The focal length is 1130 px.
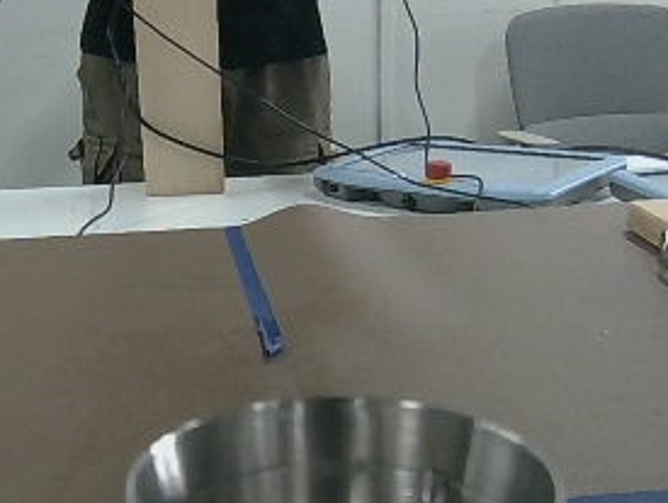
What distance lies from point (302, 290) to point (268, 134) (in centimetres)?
112.8

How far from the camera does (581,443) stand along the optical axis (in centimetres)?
40.8

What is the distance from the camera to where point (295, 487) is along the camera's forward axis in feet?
0.481

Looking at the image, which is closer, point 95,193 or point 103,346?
point 103,346

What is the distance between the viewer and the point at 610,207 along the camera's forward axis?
0.761 meters

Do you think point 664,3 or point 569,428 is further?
point 664,3

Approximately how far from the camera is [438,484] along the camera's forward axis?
14.2 cm

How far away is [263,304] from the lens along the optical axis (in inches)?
22.48

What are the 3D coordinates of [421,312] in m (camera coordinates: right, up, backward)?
(0.042, -0.030, -0.555)

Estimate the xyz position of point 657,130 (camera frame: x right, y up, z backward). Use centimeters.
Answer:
(72.1, 27.0, -259.8)

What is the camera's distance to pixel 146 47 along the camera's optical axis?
1.282 meters

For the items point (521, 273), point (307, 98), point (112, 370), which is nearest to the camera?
point (112, 370)

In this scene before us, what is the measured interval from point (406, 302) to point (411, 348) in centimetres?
7.0

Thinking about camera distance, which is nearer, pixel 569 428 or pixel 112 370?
pixel 569 428

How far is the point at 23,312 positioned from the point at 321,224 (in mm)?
213

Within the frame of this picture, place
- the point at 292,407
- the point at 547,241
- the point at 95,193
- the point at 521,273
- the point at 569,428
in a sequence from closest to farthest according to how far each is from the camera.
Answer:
the point at 292,407 < the point at 569,428 < the point at 521,273 < the point at 547,241 < the point at 95,193

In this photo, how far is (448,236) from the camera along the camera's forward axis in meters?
0.694

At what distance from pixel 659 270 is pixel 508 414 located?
0.713 ft

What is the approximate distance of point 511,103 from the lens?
2745 millimetres

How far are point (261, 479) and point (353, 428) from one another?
0.045 ft

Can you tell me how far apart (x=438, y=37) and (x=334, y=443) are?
258.0 cm

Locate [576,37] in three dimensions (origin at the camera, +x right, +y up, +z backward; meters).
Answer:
(0.533, 0.470, -2.556)

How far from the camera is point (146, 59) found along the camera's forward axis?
4.216ft
